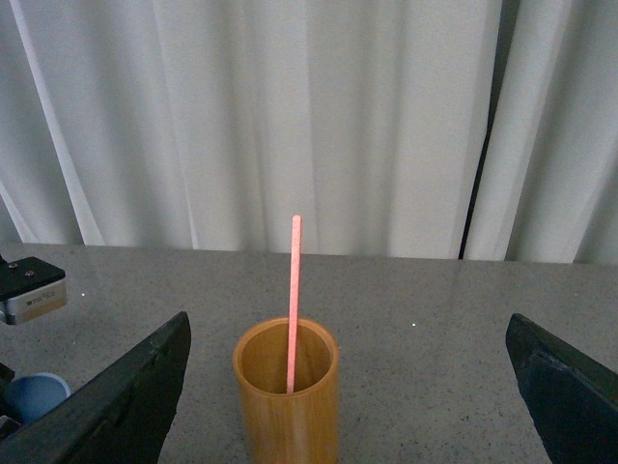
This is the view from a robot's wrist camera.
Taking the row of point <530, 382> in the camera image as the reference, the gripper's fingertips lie above it.
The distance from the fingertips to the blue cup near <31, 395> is 33.2 centimetres.
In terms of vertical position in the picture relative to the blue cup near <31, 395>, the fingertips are further up.
